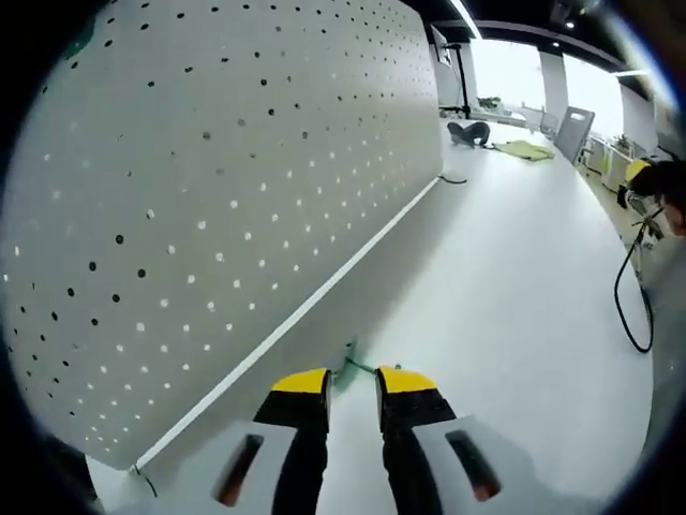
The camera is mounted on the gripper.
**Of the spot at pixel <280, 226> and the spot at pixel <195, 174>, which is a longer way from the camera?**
The spot at pixel <280, 226>, I'd say.

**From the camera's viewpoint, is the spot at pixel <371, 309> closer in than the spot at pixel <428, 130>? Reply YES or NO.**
YES.

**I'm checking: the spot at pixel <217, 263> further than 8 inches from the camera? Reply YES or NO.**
NO.

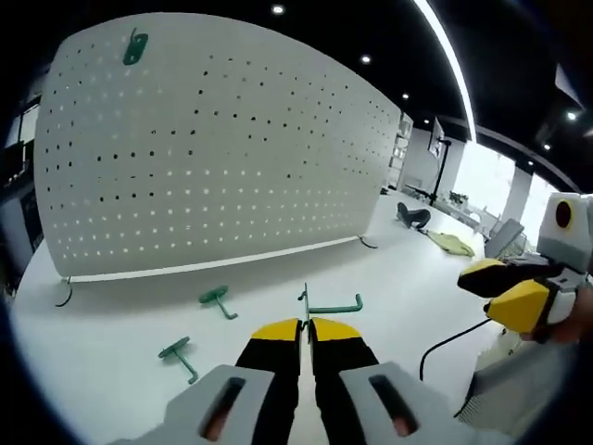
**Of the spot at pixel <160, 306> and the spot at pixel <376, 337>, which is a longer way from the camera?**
The spot at pixel <376, 337>, I'd say.

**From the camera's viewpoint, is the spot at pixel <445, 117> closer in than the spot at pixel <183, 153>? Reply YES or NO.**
NO.

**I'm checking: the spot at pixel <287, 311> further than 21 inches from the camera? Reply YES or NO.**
NO.

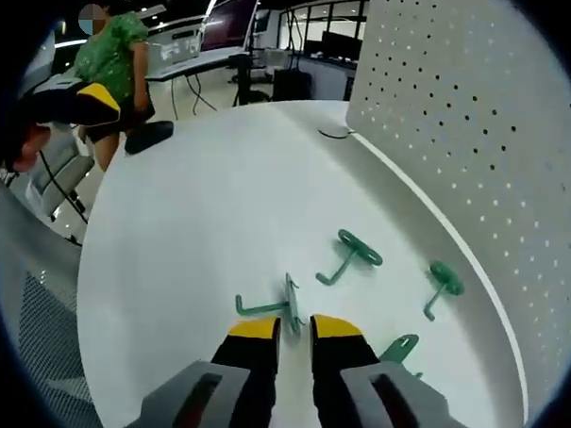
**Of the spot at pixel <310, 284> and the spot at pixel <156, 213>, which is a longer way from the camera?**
The spot at pixel <156, 213>, I'd say.

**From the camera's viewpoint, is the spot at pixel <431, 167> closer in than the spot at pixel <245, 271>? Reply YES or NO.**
NO.

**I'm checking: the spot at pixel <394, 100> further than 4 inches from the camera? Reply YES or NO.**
YES.

